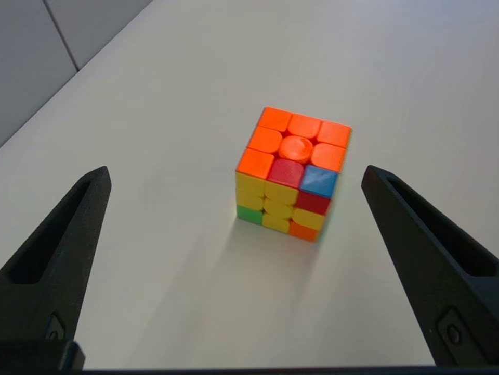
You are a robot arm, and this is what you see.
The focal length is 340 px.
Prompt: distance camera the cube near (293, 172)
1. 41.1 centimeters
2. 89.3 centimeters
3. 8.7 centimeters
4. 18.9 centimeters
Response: 4

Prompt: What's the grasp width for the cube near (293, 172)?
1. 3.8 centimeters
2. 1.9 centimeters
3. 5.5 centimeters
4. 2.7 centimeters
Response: 3

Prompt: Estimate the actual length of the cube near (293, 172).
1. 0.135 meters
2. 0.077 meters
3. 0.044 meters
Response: 2

